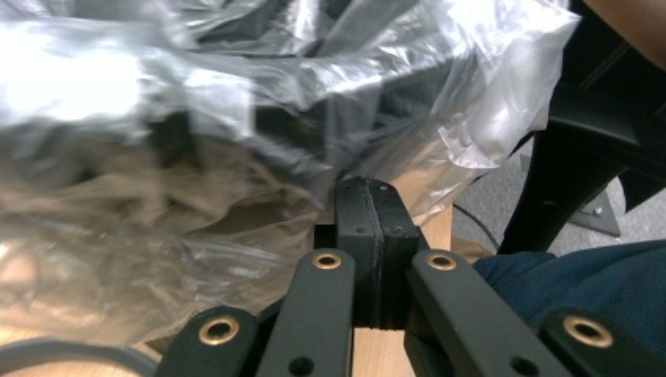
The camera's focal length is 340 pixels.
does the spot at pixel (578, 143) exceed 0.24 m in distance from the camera yes
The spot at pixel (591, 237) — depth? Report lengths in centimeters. around 115.1 cm
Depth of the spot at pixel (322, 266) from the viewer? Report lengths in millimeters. around 68 mm
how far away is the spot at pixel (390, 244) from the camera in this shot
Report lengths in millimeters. around 78 mm
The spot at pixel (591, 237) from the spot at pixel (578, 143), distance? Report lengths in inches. around 40.7 in
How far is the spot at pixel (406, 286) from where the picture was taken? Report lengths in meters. around 0.078 m
